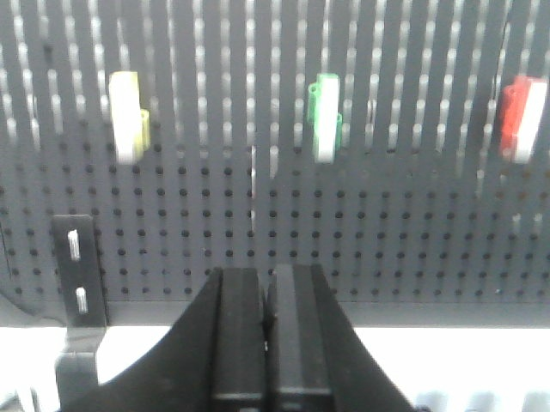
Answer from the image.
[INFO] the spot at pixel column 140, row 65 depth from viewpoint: 10.8 in
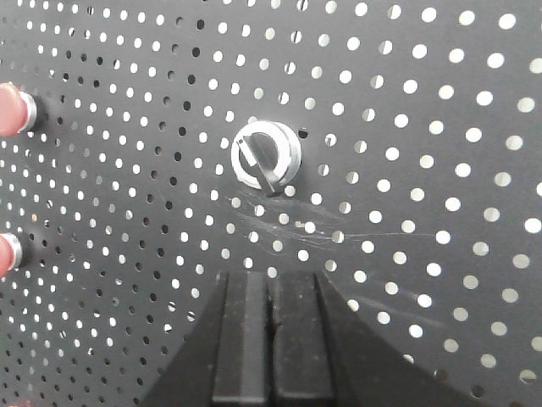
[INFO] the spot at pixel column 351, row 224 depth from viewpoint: 9.0 in
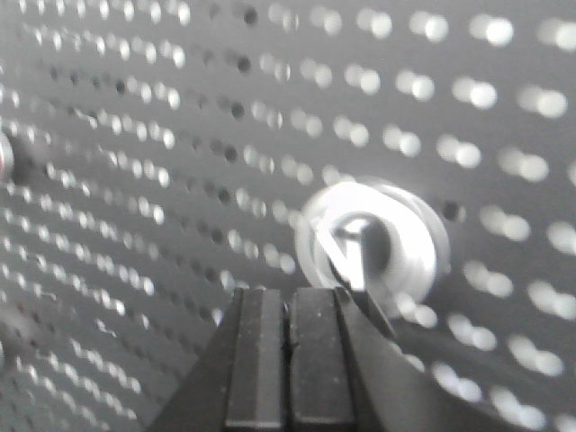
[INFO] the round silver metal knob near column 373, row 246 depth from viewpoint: 6.0 in
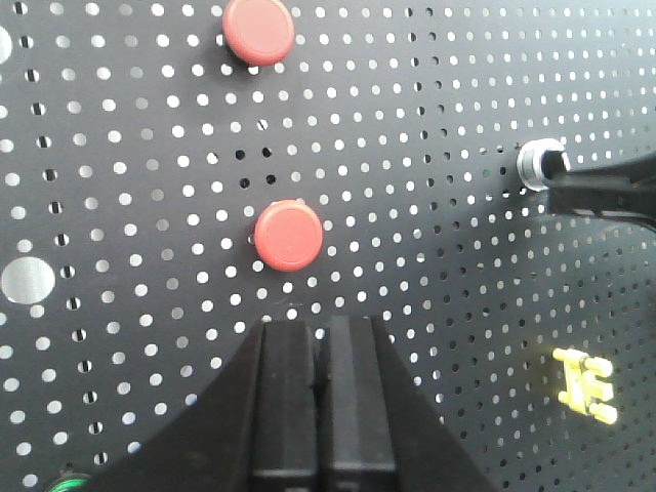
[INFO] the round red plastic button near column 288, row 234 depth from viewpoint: 10.8 in
